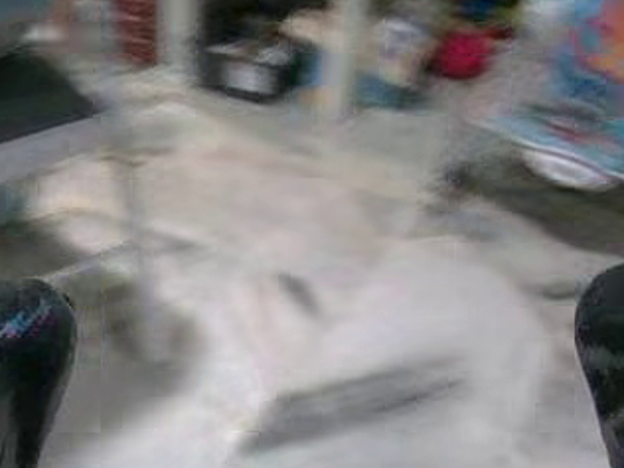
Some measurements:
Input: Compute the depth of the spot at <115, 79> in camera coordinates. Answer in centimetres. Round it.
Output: I'd estimate 92 cm.
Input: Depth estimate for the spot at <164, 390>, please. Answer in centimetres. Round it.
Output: Close to 107 cm.
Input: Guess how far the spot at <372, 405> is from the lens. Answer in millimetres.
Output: The depth is 1087 mm.
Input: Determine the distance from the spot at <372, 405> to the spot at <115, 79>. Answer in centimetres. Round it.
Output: It comes to 53 cm.
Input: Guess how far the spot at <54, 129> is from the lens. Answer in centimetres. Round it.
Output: It's about 85 cm away.
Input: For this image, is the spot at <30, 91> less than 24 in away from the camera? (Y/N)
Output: N
